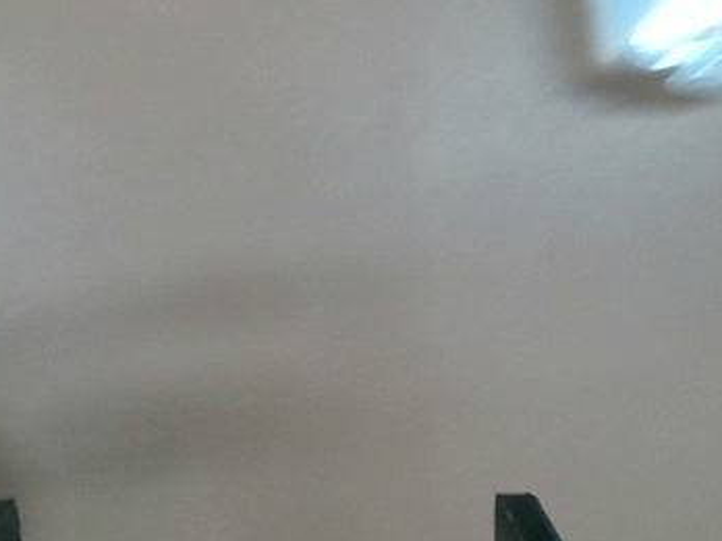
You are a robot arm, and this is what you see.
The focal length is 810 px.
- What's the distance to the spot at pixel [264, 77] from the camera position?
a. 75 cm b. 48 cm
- b
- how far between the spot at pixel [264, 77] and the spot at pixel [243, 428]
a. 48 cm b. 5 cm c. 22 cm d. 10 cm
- c
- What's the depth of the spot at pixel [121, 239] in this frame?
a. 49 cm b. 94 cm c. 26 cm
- a
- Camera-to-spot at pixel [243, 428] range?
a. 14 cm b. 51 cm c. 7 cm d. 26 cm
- b
